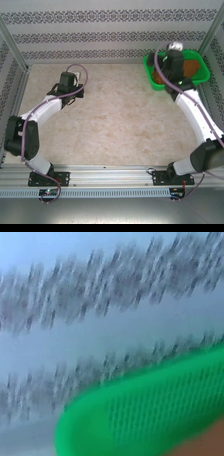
Q1. What's the distance to the green basket at pixel (90, 441) from the camera position (cm)? Return JSON.
A1. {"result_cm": 45}

Q2. What depth would a depth sensor at the camera report for the point at (152, 282) (cm)? Return JSON.
A2. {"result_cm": 45}

Q3. Compute the depth of the point at (88, 270) in camera coordinates. In cm, please. Return JSON.
A3. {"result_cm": 43}

Q4. How far does the camera sit from the point at (135, 391) (cm)? Return JSON.
A4. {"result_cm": 48}

Q5. Can you tell how far the point at (64, 441) is from the camera (cm)? Return JSON.
A5. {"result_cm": 42}

Q6. I want to know how far the green basket at pixel (90, 441) is from the point at (152, 282). In cm, please. Return JSON.
A6. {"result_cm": 18}

